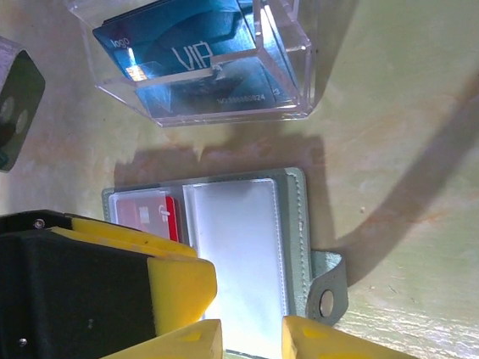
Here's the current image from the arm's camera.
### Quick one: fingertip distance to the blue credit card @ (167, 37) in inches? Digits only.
5.0

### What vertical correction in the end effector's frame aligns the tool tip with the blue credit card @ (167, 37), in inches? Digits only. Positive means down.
-3.1

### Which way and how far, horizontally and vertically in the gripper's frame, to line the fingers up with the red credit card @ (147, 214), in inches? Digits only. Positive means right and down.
[-2.6, 0.9]

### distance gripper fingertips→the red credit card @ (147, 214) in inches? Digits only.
5.5

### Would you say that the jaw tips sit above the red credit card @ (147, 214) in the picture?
no

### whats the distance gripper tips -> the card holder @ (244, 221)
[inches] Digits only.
3.3

